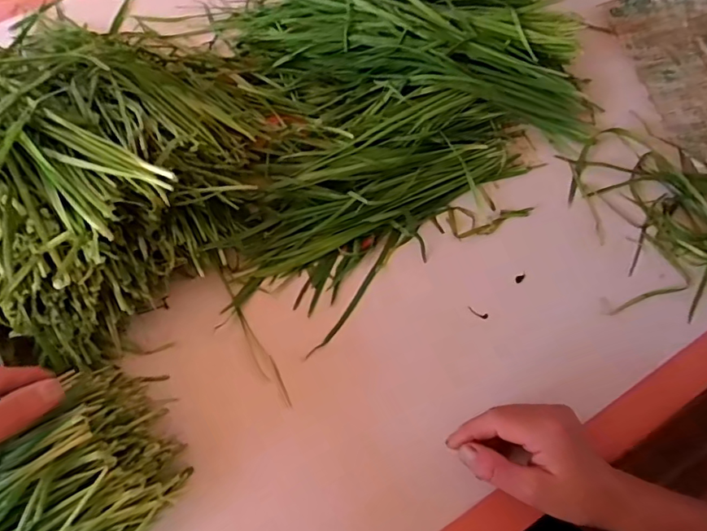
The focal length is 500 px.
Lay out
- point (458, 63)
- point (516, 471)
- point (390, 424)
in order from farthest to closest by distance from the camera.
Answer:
1. point (458, 63)
2. point (390, 424)
3. point (516, 471)

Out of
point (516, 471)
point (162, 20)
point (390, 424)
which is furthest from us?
point (162, 20)

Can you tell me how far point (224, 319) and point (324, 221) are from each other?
12.4cm

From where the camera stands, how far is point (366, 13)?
530mm

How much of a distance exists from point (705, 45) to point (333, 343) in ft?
1.71

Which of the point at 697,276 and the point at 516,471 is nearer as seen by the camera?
the point at 516,471

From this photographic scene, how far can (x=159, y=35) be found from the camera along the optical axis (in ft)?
1.97

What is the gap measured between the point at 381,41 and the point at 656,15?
12.46 inches

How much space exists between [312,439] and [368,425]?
0.151ft

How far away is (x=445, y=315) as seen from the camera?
1.444 ft

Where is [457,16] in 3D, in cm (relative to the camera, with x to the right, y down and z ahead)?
(10.4, -24.7, 49.6)

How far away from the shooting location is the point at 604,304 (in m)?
0.44

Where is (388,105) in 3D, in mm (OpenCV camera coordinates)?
(35, -157, 494)

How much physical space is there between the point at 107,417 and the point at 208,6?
49.4cm

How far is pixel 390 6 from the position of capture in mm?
518

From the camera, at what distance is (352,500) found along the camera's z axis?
393 millimetres

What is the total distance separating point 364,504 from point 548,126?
39.4 cm

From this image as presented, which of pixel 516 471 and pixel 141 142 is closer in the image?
pixel 516 471

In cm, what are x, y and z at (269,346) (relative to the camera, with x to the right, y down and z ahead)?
(-7.1, 6.9, 43.5)

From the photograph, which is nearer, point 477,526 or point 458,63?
point 477,526

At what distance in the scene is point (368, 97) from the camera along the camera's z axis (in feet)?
1.71

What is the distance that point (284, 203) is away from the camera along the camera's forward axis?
18.73 inches

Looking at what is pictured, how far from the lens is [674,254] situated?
45.1 cm
